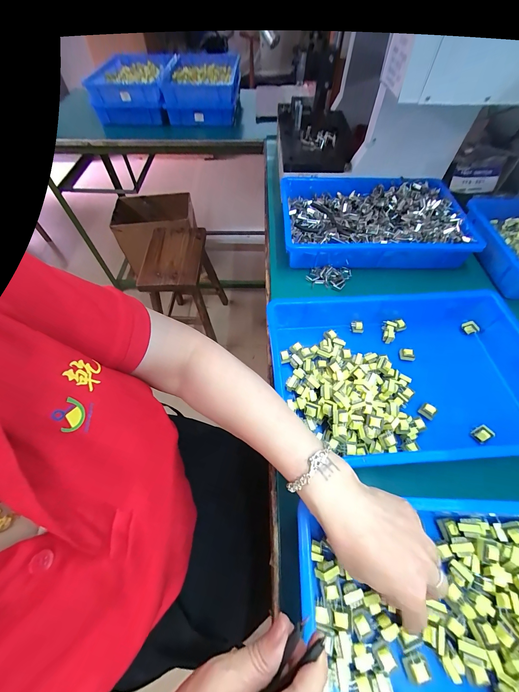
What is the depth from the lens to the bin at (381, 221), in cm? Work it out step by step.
Opposite edges: (285, 237), (481, 238)
Physical size parallel to the image plane ≈ 42.5 cm
Apparent size = √((481 − 285)² + (238 − 237)²) = 196 px
Focal length ≈ 270 px
Depth = focal length × physical size ÷ apparent size = 270 × 42.5 ÷ 196 = 58.5 cm
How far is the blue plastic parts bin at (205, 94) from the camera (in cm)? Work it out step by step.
Opposite edges: (160, 89), (239, 89)
Physical size parallel to the image plane ≈ 29.3 cm
Apparent size = 239 − 160 = 79 px
Depth = focal length × physical size ÷ apparent size = 270 × 29.3 ÷ 79 = 100.1 cm
